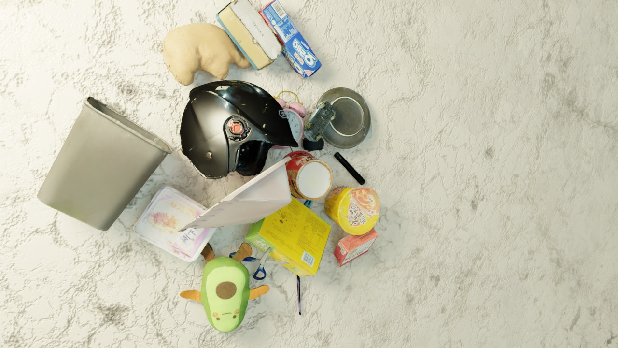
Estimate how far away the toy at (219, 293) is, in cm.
113.8
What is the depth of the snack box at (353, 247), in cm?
131.2
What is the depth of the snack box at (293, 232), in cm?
119.0
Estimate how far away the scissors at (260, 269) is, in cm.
117.0
